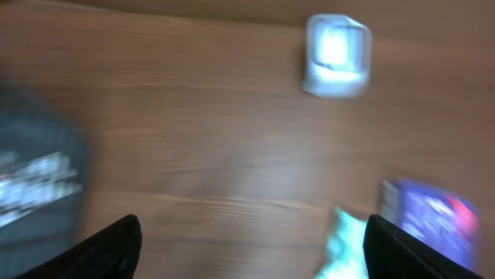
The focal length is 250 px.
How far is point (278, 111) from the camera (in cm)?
48.1
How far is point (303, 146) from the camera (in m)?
0.469
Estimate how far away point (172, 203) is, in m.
0.429
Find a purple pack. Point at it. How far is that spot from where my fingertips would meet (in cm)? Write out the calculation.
Where the fingertips would meet: at (246, 229), depth: about 9.5 cm
Purple pack: at (425, 209), depth: about 40.0 cm
Forward = object depth - fingertip depth = 40.0 - 9.5 = 30.5 cm
Right of the fingertips: about 28.5 cm
Down from the fingertips: about 7.8 cm
Straight-line distance = sqrt(forward^2 + right^2 + down^2) = sqrt(30.5^2 + 28.5^2 + 7.8^2) = 42.5 cm
